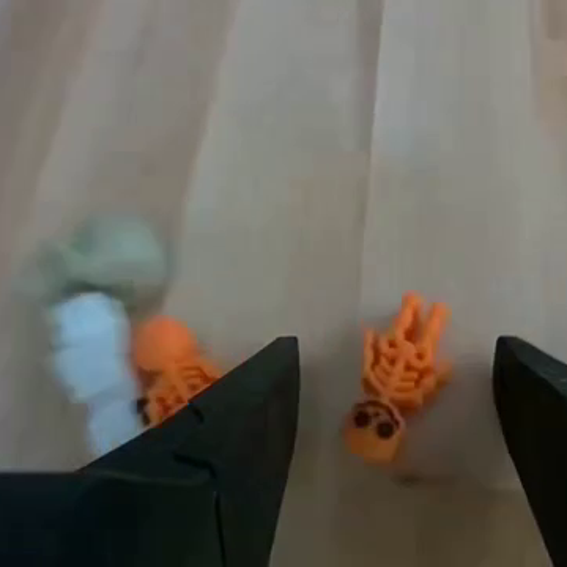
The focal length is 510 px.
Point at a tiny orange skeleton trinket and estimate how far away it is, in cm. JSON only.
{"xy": [403, 380], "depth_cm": 10.3}
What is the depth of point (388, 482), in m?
0.099
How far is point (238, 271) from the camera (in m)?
0.118
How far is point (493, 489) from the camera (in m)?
0.098
